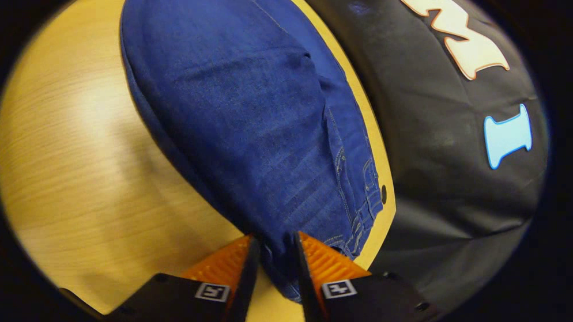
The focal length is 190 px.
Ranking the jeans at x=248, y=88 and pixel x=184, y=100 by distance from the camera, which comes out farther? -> jeans at x=248, y=88
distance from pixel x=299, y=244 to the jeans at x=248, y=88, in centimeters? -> 14.0
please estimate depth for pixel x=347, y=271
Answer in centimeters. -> 8.4
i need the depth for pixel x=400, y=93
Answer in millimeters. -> 399
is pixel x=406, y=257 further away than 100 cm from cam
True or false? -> false
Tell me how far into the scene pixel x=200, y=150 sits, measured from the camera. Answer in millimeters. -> 105
